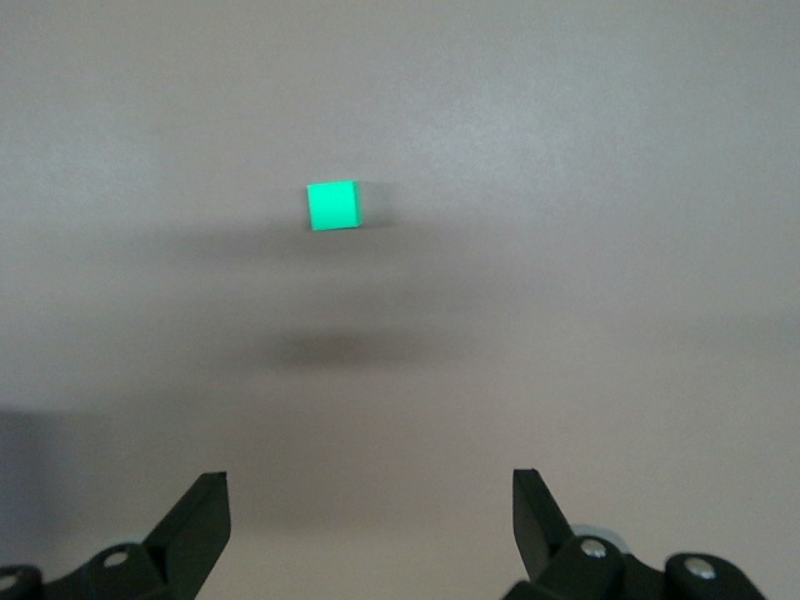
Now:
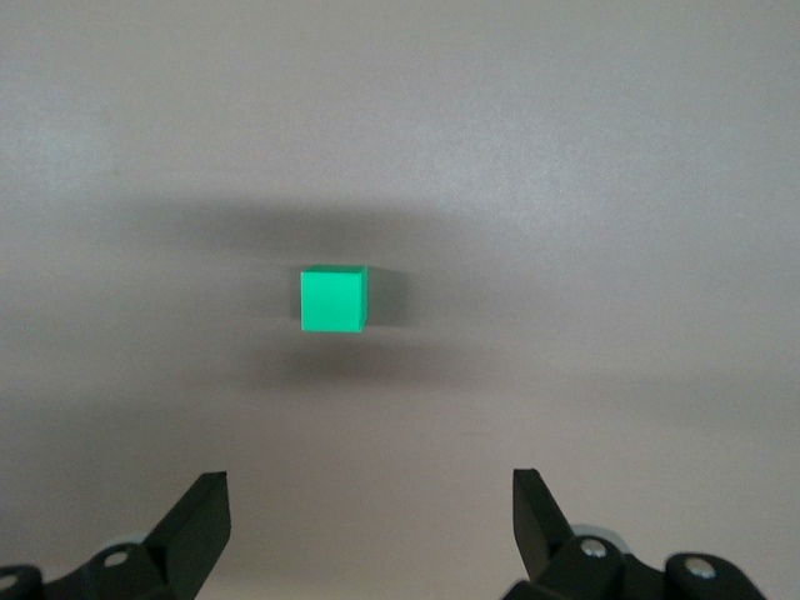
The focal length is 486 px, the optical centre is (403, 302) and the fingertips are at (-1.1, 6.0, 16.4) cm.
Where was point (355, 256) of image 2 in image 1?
[348, 174]
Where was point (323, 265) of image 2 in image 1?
[324, 181]
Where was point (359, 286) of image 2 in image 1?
[352, 192]
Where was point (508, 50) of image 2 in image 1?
out of view
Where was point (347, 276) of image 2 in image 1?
[342, 183]
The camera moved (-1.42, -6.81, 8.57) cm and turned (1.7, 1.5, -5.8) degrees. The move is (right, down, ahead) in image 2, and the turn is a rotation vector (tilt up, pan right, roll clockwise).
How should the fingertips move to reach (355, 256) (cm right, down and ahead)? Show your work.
Match in image 1: (348, 174)
Lens distortion: small
Without the rotation = (348, 174) rotated by (-1.7, -1.5, 5.8) degrees = (348, 183)
Disparity in y = 183 - 256 = -73 px
Pixels from centre = 183 - 302 = -119 px
Depth = (focal length * move down - pixels from centre * move ahead) / disparity = (486 * (-6.81) - (-119) * 8.57) / (-73) = (-3309.66 - (-1019.83)) / (-73) = -2289.83 / (-73) = 31.4 cm
Right of the camera = (x - centre x) * depth / focal length = (355 - 403) * 31.4 / 486 = -3.1 cm
Down from the camera = (y - centre y) * depth / focal length = (256 - 302) * 31.4 / 486 = -3.0 cm
From the fingertips = (right, down, depth) - fingertips = (-3.1, -3.0, 31.4) - (-1.1, 6.0, 16.4) = (-2.0, -9.0, 15.0) cm
Between the fingers? no
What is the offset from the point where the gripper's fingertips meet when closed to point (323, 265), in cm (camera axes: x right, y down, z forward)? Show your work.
Match in image 1: (324, 181)
Lens distortion: small
Without the rotation = (324, 181) rotated by (-1.7, -1.5, 5.8) degrees = (323, 188)
Disparity in y = 188 - 265 = -77 px
Pixels from centre = 188 - 302 = -114 px
Depth = (focal length * move down - pixels from centre * move ahead) / disparity = (486 * (-6.81) - (-114) * 8.57) / (-77) = (-3309.66 - (-976.98)) / (-77) = -2332.68 / (-77) = 30.3 cm
Right of the camera = (x - centre x) * depth / focal length = (323 - 403) * 30.3 / 486 = -5.0 cm
Down from the camera = (y - centre y) * depth / focal length = (265 - 302) * 30.3 / 486 = -2.3 cm
From the fingertips = (right, down, depth) - fingertips = (-5.0, -2.3, 30.3) - (-1.1, 6.0, 16.4) = (-3.9, -8.3, 13.9) cm
Between the fingers? no
